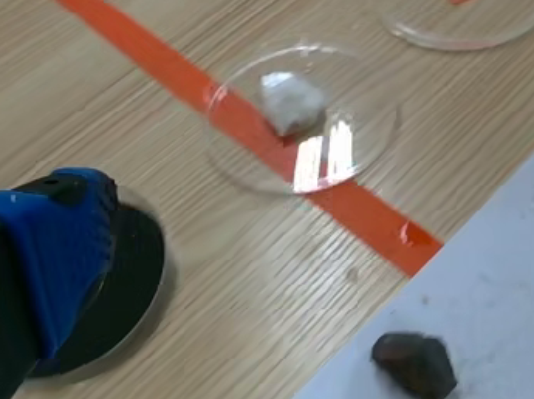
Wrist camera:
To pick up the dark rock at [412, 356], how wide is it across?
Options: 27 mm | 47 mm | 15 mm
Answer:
27 mm
